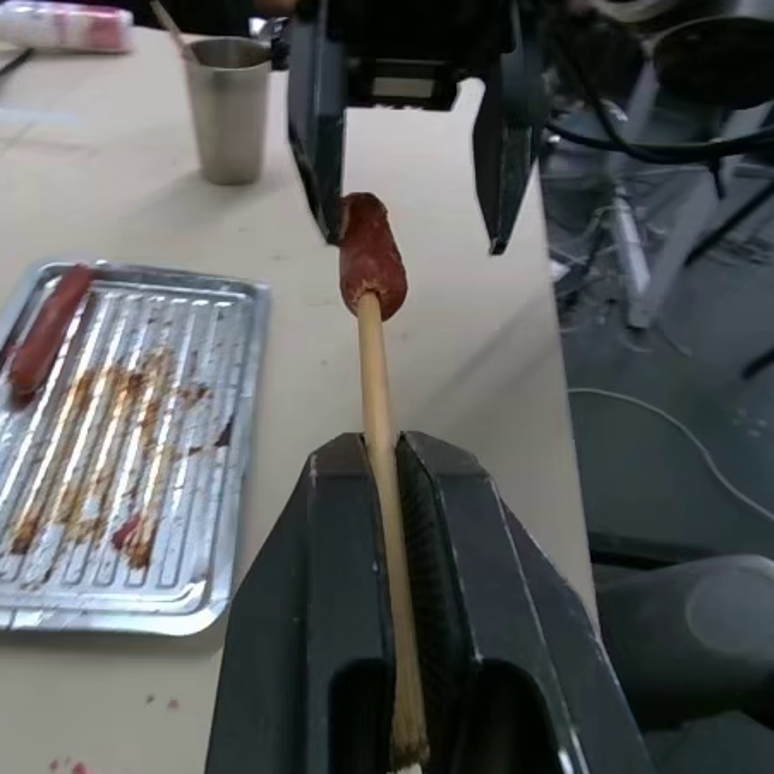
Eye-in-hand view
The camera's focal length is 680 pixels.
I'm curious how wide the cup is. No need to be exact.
~5 cm.

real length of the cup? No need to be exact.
~11 cm.

